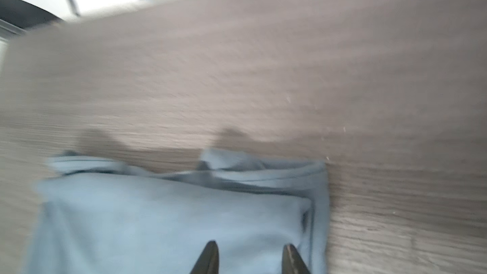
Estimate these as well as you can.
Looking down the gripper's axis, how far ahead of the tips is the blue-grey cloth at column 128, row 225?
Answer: approx. 6.8 cm
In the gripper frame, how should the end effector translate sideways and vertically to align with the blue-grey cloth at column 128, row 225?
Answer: left: 9.8 cm, down: 6.2 cm
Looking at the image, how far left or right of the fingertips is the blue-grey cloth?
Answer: left: 9.8 cm
